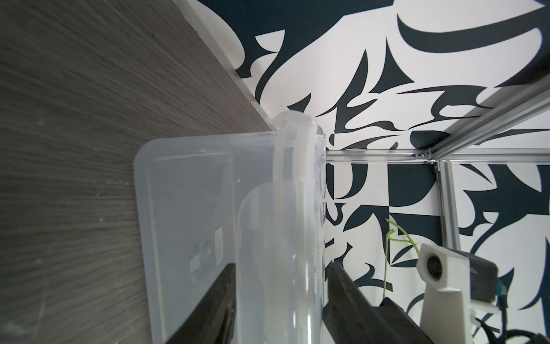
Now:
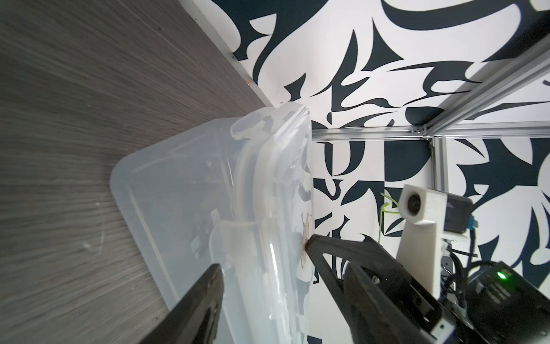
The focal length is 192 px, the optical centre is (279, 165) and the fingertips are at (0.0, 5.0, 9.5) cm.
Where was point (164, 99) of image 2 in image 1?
[153, 117]
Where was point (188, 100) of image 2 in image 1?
[183, 118]
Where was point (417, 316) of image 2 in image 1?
out of view
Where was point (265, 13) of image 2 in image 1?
[273, 29]
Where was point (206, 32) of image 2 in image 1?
[209, 46]
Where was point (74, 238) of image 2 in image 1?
out of view
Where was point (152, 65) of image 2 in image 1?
[140, 76]
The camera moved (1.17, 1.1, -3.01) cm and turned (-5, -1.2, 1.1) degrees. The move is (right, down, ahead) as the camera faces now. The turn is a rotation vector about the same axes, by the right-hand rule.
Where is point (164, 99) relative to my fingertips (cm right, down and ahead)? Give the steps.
Same point in image 1: (153, 117)
Lens distortion: small
With the camera's turn undone = (153, 117) rotated by (5, 1.2, -1.1) degrees = (155, 102)
Parallax in x = 155 − 164 = -9 px, too small to triangulate
Estimated depth ≈ 15.8 cm
Right of the camera ≈ -9.5 cm
Down from the camera ≈ -5.1 cm
Offset = (right, down, depth) − fingertips = (-9.5, -5.1, 15.8) − (0.0, 5.0, 9.5) = (-9.5, -10.1, 6.3) cm
Is that point where the fingertips would close? no
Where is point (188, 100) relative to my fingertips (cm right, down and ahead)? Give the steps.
Same point in image 1: (183, 118)
Lens distortion: small
With the camera's turn undone = (183, 118) rotated by (5, 1.2, -1.1) degrees = (185, 102)
Parallax in x = 185 − 188 = -3 px, too small to triangulate
Estimated depth ≈ 18.6 cm
Right of the camera ≈ -8.8 cm
Down from the camera ≈ -5.9 cm
Offset = (right, down, depth) − fingertips = (-8.8, -5.9, 18.6) − (0.0, 5.0, 9.5) = (-8.8, -10.9, 9.1) cm
Is that point where the fingertips would close? no
